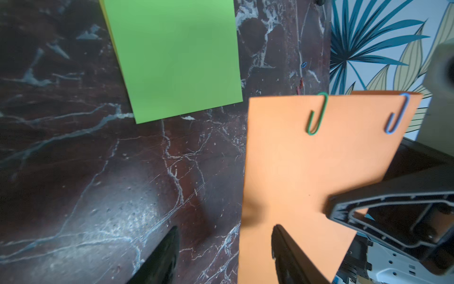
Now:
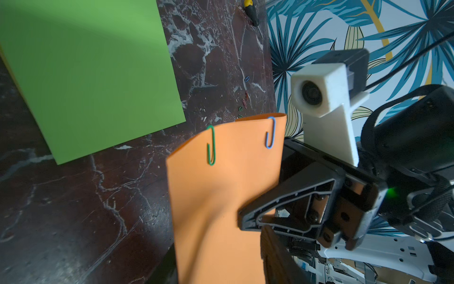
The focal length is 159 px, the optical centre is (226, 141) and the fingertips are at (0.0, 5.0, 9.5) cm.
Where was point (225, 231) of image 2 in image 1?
[307, 212]
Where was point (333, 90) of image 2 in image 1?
out of view
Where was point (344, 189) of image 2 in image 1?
out of view
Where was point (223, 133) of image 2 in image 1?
[334, 104]
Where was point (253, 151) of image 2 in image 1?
[366, 132]
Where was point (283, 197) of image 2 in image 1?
[392, 197]
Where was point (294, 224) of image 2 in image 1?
[393, 233]
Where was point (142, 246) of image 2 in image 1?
[194, 219]
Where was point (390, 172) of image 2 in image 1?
out of view
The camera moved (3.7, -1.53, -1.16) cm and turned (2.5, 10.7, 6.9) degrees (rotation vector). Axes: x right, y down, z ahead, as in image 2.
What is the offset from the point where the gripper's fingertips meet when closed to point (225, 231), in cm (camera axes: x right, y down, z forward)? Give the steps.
In image 1: (307, 212)
Lens distortion: small
With the camera's turn undone = (307, 212) rotated by (-2.5, -10.7, -6.9) degrees = (281, 207)
Shift in x = 281 − 225 = 56 px
Pixels from centre = 281 − 226 = 55 px
Depth = (focal length × move right − pixels from centre × move ahead) ÷ shift = (159 × 3.7 − 55 × (-1.16)) ÷ 56 = (588.3 − (-63.8)) ÷ 56 = 652.1 ÷ 56 = 11.6 cm
Right of the camera ≈ -0.1 cm
Down from the camera ≈ 6.1 cm
From the fingertips = (right, down, depth) − fingertips = (-0.1, 6.1, 11.6) − (0.0, 5.0, 9.5) = (-0.1, 1.1, 2.1) cm
Is that point where the fingertips would close? no
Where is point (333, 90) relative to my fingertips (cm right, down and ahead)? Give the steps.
In image 1: out of view, so can't triangulate
Estimated depth ≈ 10.7 cm
Right of the camera ≈ 7.2 cm
Down from the camera ≈ -3.2 cm
From the fingertips = (right, down, depth) − fingertips = (7.2, -3.2, 10.7) − (0.0, 5.0, 9.5) = (7.2, -8.2, 1.2) cm
Is that point where the fingertips would close? no
